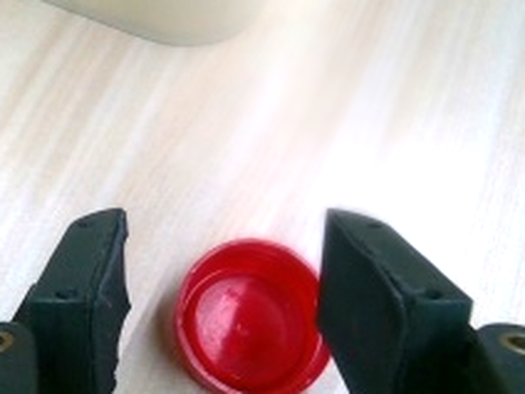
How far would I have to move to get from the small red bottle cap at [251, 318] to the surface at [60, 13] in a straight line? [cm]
roughly 10.1 cm

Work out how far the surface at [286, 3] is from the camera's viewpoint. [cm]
roughly 16.5 cm

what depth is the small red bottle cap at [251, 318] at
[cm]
roughly 11.9 cm

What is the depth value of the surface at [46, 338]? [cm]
roughly 7.0 cm

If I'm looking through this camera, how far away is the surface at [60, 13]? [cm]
roughly 14.9 cm

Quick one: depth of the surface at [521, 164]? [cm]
roughly 15.5 cm

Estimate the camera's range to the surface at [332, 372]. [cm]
roughly 11.9 cm

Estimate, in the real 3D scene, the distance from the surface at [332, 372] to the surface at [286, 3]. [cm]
roughly 10.7 cm

